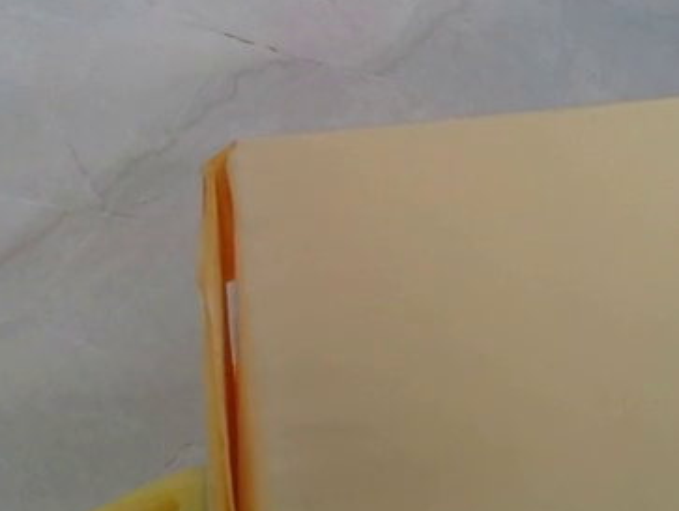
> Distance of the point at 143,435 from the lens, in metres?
0.152
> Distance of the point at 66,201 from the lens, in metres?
0.181
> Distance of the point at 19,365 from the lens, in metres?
0.157
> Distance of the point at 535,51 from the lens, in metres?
0.217
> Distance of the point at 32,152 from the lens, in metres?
0.188
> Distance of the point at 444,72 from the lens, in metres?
0.210
